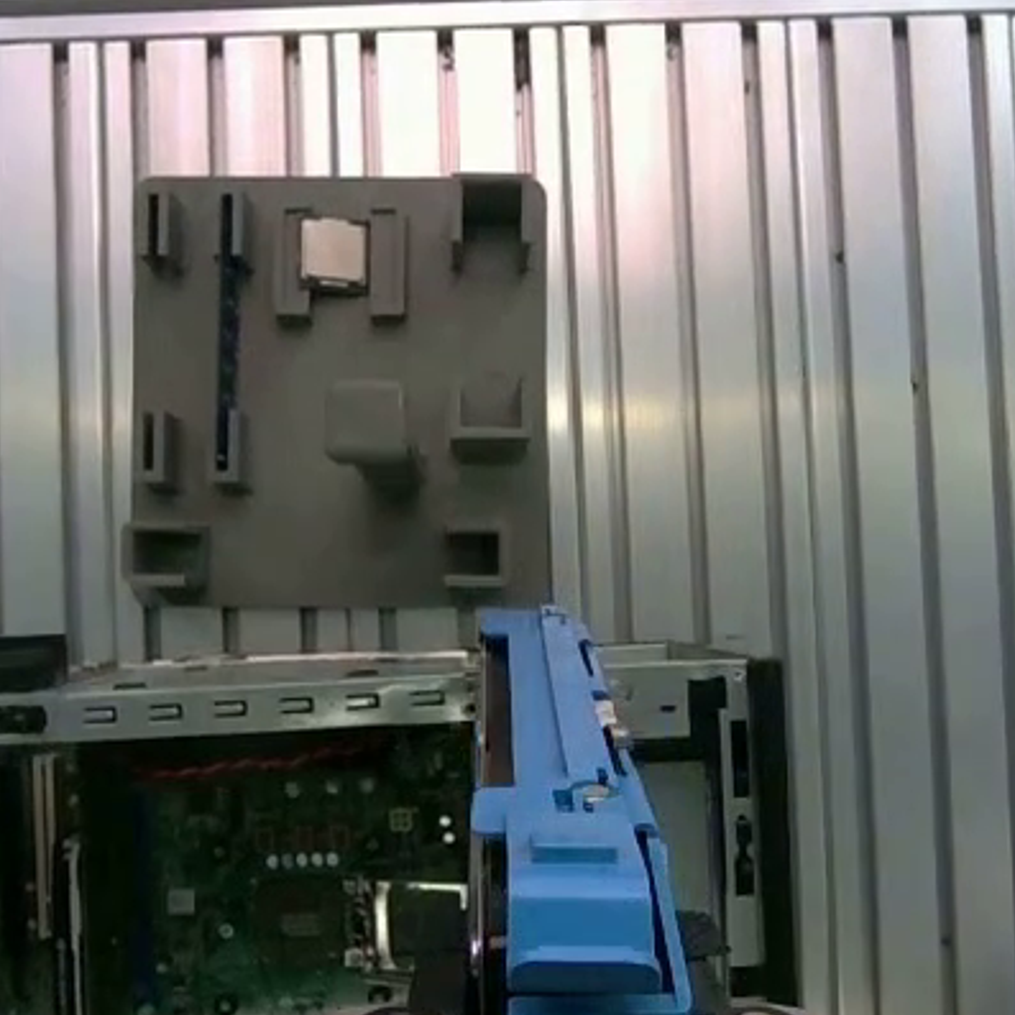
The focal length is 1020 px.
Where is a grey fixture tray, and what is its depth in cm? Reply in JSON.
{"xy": [338, 392], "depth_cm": 37.2}
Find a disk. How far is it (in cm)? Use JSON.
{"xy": [566, 811], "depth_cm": 15.5}
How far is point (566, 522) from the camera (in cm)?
51.9
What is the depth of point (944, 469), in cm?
52.4
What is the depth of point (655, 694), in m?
0.344
